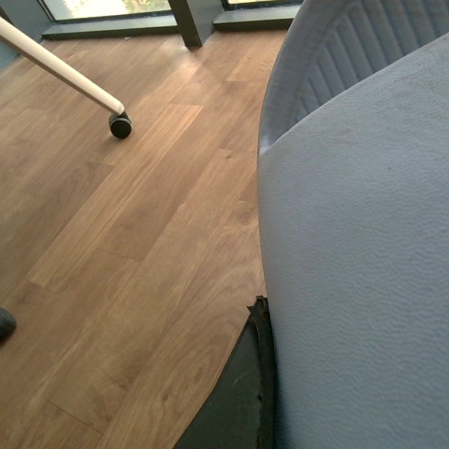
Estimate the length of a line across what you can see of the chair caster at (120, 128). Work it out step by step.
Real size ~ 5.7 cm
Endpoints: (118, 116), (123, 138)
Apparent size = sqrt((123 - 118)**2 + (138 - 116)**2) = 23 px
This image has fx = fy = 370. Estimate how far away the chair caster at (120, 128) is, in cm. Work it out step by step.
Depth = focal length * real size / apparent size = 370 * 5.7 / 23 = 91.7 cm
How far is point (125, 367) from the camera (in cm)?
56.9
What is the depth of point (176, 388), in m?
0.53
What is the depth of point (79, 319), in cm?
65.1
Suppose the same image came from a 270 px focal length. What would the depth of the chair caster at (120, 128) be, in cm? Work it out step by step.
Depth = focal length * real size / apparent size = 270 * 5.7 / 23 = 66.9 cm
